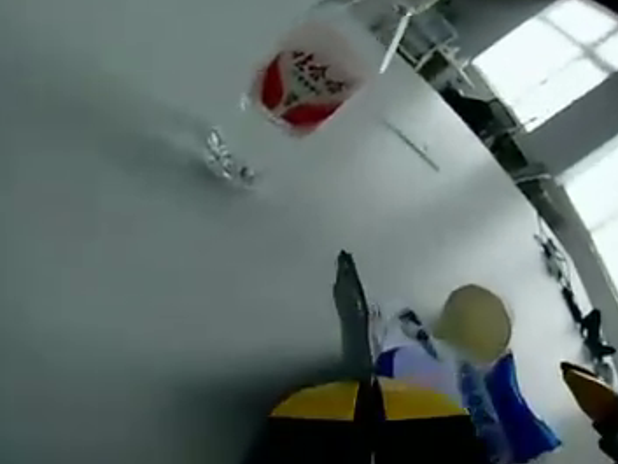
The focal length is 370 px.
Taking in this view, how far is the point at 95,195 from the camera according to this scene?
0.556 ft

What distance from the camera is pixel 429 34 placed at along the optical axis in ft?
9.338

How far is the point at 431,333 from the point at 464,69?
392.4cm

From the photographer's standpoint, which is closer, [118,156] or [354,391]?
[354,391]

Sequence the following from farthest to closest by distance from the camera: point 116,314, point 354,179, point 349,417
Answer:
point 354,179 > point 116,314 > point 349,417

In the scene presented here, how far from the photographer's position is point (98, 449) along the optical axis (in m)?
0.110

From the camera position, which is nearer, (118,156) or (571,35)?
(118,156)

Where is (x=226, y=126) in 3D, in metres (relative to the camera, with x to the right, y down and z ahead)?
(-0.065, -0.080, 0.273)

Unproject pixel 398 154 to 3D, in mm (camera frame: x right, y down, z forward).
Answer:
(123, -108, 499)

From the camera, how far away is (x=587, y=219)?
2.158 m

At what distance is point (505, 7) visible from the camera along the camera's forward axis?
370.2 cm

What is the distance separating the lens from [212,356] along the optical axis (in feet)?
0.562

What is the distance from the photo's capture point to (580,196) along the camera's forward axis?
7.438 feet

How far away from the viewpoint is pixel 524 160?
2399 millimetres

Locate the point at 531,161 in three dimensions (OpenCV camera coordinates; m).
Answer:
(1.842, -0.587, 2.660)

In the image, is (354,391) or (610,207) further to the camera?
(610,207)

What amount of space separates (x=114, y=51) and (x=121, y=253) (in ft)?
0.535

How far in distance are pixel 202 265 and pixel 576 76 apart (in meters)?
3.830

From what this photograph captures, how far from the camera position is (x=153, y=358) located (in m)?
0.150

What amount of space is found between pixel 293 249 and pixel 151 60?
0.185m

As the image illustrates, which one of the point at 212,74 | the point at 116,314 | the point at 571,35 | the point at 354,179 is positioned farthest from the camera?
the point at 571,35

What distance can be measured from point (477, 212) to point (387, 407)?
63.1 centimetres

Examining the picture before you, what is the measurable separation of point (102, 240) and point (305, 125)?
128 mm
